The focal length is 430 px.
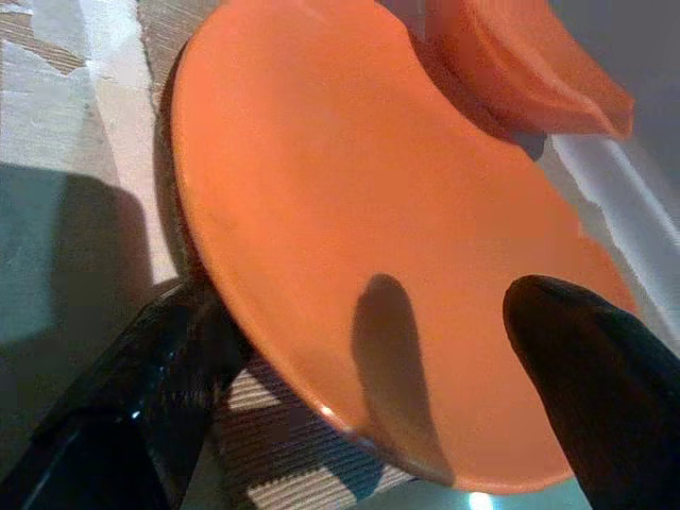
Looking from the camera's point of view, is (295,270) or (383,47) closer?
(295,270)

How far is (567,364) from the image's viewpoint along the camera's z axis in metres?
0.079

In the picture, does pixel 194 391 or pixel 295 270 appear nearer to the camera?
pixel 194 391

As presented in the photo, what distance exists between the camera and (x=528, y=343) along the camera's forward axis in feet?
0.304

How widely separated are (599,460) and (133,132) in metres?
0.130

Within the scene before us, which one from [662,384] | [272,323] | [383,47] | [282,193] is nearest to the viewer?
[662,384]

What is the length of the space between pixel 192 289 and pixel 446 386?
74mm

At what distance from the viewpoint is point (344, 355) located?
0.107 metres

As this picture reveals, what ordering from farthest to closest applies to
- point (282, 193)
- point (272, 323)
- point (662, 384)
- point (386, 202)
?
point (386, 202), point (282, 193), point (272, 323), point (662, 384)

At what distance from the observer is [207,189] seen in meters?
0.105

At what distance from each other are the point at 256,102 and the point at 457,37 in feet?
0.475

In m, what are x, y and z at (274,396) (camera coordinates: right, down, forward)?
(-0.016, 0.034, 0.101)

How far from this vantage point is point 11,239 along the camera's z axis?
9.0 centimetres

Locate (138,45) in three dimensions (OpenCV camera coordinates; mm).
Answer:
(-65, -65, 136)

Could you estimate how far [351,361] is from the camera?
107mm

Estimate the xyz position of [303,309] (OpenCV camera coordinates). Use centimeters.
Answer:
(-1.0, 1.4, 10.7)

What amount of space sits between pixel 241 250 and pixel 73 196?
0.042 metres

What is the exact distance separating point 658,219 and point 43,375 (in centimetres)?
39.4

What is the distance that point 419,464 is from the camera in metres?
0.097

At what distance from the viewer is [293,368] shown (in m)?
0.092

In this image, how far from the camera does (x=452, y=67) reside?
248 millimetres

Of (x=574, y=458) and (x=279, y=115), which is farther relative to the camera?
(x=279, y=115)

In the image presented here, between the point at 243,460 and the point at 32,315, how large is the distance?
2.07 inches
